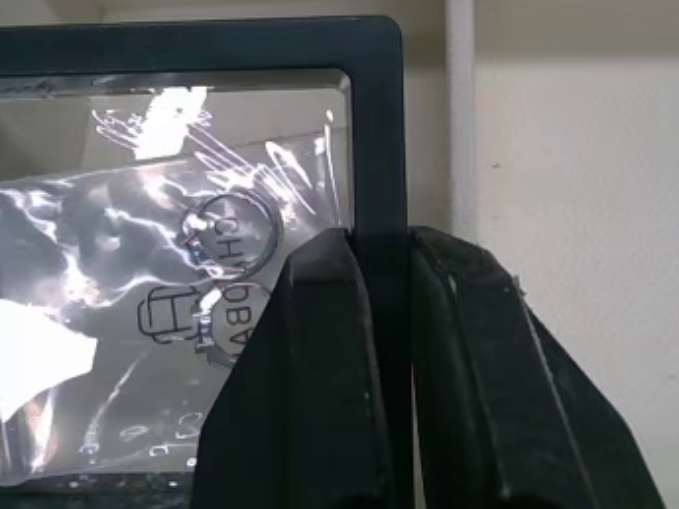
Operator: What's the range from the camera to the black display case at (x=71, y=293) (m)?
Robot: 0.105 metres
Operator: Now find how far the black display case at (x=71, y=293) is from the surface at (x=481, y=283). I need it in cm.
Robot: 5.7 centimetres
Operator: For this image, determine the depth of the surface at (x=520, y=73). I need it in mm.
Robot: 154 millimetres
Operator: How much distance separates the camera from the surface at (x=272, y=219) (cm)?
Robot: 10.4 centimetres
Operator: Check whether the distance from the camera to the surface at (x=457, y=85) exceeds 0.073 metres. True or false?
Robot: true
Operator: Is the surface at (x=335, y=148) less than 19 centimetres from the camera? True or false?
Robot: true
